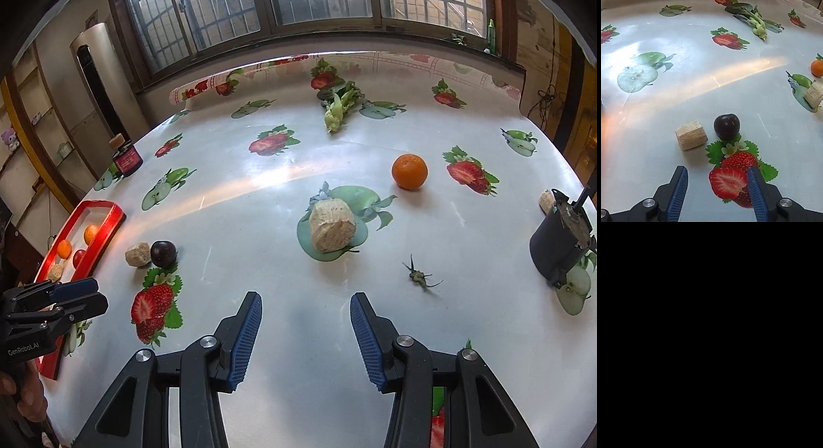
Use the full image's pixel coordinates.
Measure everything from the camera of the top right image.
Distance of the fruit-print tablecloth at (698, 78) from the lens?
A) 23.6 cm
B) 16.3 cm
A
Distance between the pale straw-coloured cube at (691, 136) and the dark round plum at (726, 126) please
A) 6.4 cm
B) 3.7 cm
B
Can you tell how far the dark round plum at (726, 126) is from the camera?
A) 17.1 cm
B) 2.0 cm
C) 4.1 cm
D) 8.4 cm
A
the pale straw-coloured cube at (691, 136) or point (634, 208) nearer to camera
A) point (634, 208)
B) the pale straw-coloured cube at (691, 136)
A
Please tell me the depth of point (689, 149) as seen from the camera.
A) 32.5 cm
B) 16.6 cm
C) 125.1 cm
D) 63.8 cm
B
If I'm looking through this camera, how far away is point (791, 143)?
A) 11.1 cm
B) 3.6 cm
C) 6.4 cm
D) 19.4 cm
D
